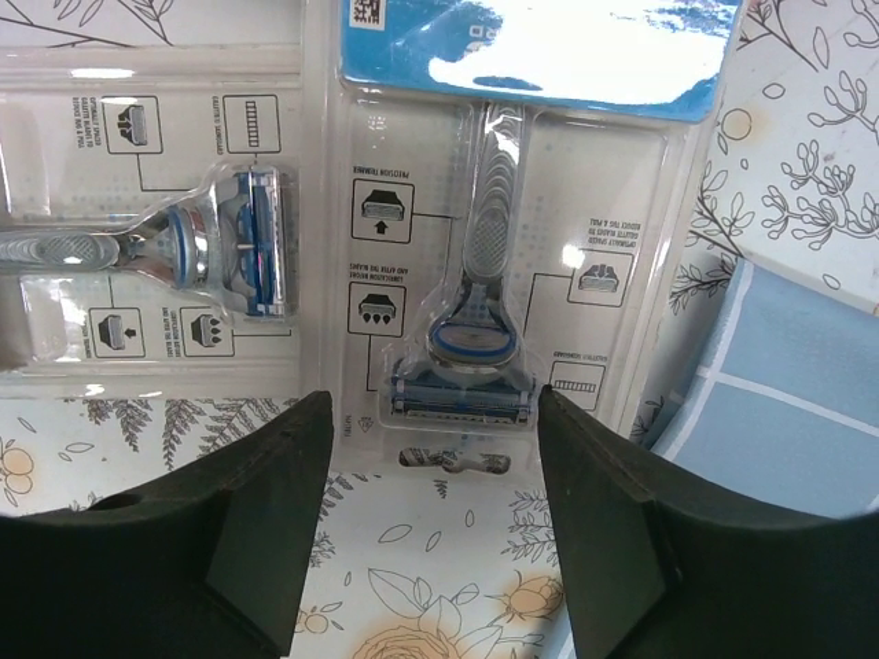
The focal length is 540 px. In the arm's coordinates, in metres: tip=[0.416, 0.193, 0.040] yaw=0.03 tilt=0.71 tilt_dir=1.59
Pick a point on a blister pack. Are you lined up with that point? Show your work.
Blister pack: at (508, 172)
Spot straight below the gripper: (435, 398)
Error right in the image ≈ 0.020 m
Error up in the image ≈ 0.063 m
Image right, in the arm's axes = (cos(yaw), sin(yaw)) = (cos(0.03), sin(0.03)) = (1.000, 0.030)
Image up, in the arm's axes = (-sin(yaw), cos(yaw)) = (-0.030, 1.000)
Move = error right * image right + error up * image up = 0.020 * (1.000, 0.030) + 0.063 * (-0.030, 1.000) = (0.018, 0.064) m
Target = tip + move = (0.416, 0.193) + (0.018, 0.064) = (0.434, 0.257) m
Distance to move = sqrt(0.018^2 + 0.064^2) = 0.066 m
Lined up (within 0.02 m)? 0.066 >= 0.02, so no
